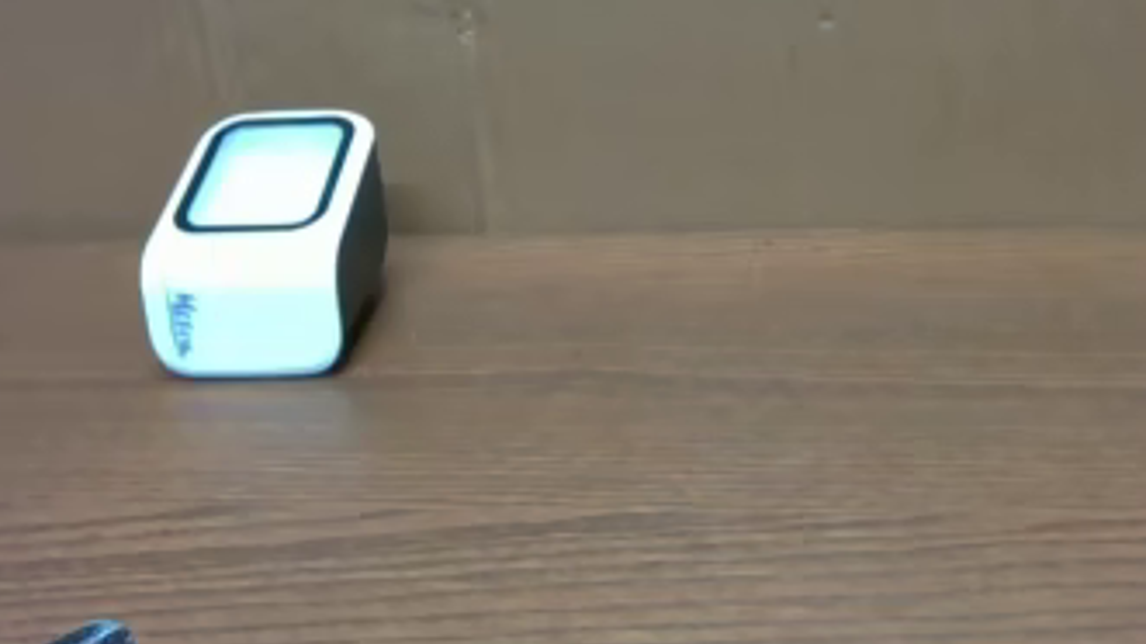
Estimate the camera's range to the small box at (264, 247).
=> 498 millimeters from the camera.
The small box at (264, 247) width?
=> Looks like 110 millimeters.
